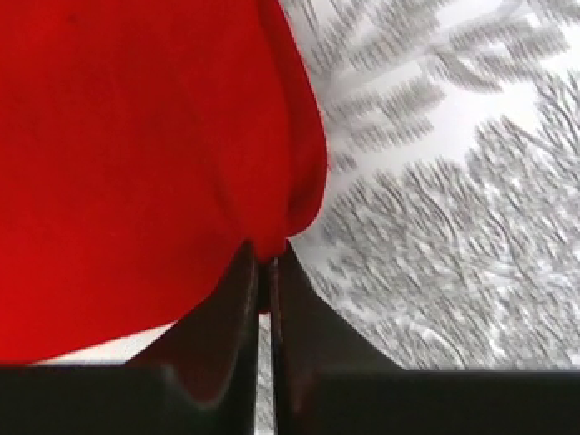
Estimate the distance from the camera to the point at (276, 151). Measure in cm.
13.8 centimetres
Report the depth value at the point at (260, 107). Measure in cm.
13.3 centimetres
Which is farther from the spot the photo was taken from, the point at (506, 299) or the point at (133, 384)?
the point at (506, 299)
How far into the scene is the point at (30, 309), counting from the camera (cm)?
16.0 centimetres
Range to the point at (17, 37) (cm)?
12.4 centimetres
